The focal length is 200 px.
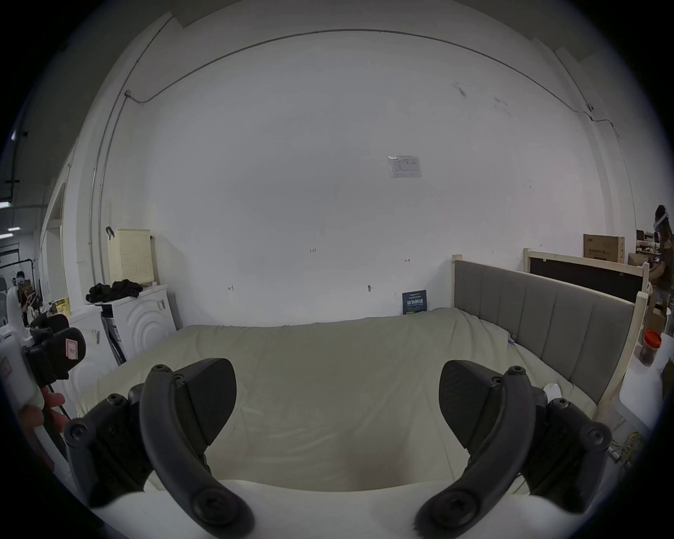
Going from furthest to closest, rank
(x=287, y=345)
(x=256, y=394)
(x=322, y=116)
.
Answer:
(x=322, y=116) > (x=287, y=345) > (x=256, y=394)

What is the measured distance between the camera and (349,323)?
3.986 feet

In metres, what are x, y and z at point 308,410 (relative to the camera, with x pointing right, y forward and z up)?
(-0.088, 0.511, -0.435)

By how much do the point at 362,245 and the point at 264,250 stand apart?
649 millimetres

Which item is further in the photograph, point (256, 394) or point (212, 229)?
point (212, 229)

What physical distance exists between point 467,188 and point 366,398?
1468 mm

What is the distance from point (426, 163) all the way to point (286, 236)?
3.593 feet

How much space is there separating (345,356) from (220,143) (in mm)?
1708

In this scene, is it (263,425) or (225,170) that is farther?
(225,170)

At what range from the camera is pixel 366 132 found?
3.802ft

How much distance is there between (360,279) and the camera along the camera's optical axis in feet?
4.254

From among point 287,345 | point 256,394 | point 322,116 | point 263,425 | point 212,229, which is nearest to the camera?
point 263,425

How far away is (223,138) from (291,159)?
646mm

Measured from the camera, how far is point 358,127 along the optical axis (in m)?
1.155

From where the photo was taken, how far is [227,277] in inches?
51.89

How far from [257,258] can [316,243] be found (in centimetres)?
42.0

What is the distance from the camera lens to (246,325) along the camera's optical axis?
1354 millimetres

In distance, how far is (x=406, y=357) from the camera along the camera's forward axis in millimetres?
733

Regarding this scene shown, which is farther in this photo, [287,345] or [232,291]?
[232,291]

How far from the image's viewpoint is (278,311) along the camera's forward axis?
1.332 m

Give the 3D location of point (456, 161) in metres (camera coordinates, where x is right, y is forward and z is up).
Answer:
(0.882, 1.160, 0.799)

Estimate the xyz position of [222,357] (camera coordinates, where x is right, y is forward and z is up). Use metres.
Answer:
(-0.572, 0.830, -0.437)

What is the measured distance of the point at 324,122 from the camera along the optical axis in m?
1.154
